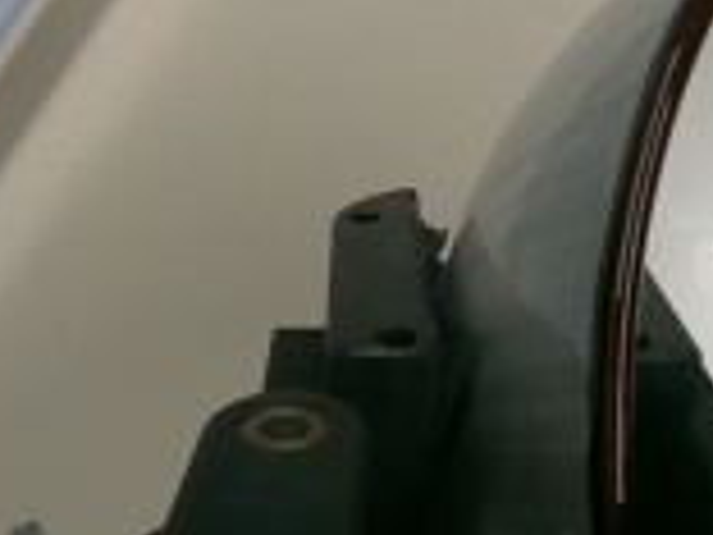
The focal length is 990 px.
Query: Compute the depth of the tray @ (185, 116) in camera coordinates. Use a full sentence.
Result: Judging by eye, the tray @ (185, 116) is 17.2cm from the camera.
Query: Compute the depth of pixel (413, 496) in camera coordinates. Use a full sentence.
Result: Judging by eye, pixel (413, 496) is 8.4cm from the camera.
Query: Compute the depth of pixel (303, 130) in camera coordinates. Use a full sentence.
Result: Judging by eye, pixel (303, 130) is 17.6cm from the camera.
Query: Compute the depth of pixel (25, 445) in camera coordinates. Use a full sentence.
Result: Judging by eye, pixel (25, 445) is 15.7cm from the camera.
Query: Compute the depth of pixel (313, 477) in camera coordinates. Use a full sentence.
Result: Judging by eye, pixel (313, 477) is 7.1cm from the camera.
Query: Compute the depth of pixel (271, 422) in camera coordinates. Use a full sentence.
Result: Judging by eye, pixel (271, 422) is 7.8cm from the camera.
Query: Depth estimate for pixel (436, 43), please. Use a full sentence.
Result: From the lens, pixel (436, 43) is about 18.5cm away.
